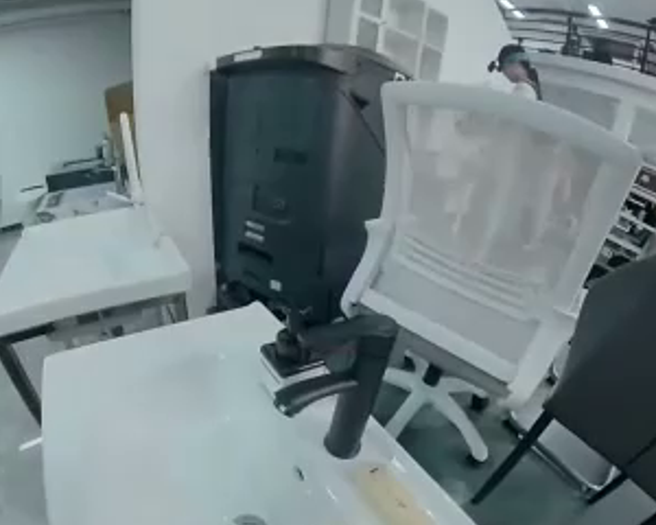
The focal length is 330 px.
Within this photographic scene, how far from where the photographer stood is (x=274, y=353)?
40.2 cm

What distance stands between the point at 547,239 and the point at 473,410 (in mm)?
769

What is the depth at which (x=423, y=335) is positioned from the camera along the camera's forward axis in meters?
0.679

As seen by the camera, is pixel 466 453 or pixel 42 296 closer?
pixel 42 296

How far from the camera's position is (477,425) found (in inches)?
38.38

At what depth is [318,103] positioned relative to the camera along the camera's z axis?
97.0 centimetres

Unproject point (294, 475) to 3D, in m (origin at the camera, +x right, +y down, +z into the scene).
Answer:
(-0.038, 0.241, 0.321)

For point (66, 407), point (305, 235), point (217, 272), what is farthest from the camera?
point (217, 272)

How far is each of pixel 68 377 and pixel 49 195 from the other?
5.034 ft

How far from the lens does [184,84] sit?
3.590 feet

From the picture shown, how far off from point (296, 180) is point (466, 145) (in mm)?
611

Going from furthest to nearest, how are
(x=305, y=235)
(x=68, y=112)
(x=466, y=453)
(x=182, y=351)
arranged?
(x=68, y=112), (x=305, y=235), (x=466, y=453), (x=182, y=351)

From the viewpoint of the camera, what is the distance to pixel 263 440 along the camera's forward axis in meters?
0.368

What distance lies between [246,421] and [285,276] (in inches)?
31.61

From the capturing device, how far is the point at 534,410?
41.07 inches

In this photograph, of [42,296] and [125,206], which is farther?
[125,206]

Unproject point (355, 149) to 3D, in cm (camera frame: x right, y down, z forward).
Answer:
(8.4, -35.0, 105.8)

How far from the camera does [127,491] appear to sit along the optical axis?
276 millimetres

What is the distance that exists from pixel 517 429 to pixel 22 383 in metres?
1.475

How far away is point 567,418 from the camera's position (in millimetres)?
481

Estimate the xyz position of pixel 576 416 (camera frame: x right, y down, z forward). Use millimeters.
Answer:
(449, 239, 466)

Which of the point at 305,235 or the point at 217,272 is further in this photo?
the point at 217,272

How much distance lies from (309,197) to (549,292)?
724mm
